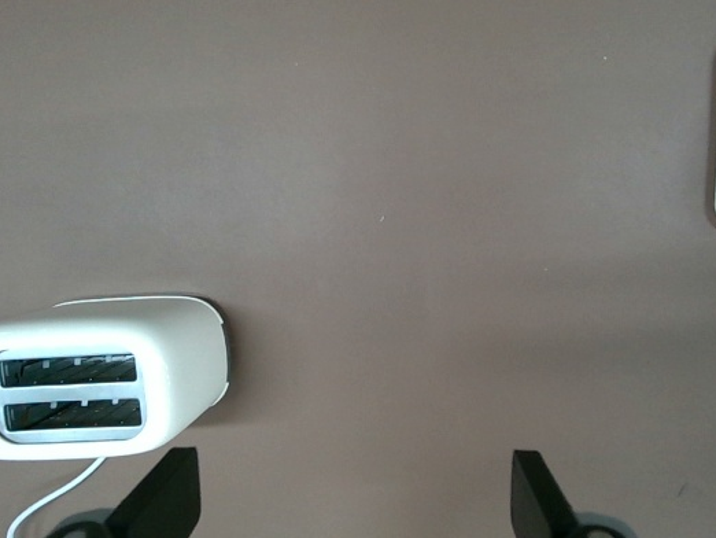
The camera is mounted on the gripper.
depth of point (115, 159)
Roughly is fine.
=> 25 in.
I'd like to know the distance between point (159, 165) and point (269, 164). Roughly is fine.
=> Best guess: 5 in.
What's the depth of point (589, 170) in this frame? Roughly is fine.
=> Estimated at 23 in.
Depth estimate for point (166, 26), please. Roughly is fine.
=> It's 24 in away.
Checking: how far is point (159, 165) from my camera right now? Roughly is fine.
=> Looks like 25 in.
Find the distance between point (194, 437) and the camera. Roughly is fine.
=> Somewhere near 26 in.
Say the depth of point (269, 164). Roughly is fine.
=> It's 24 in away.
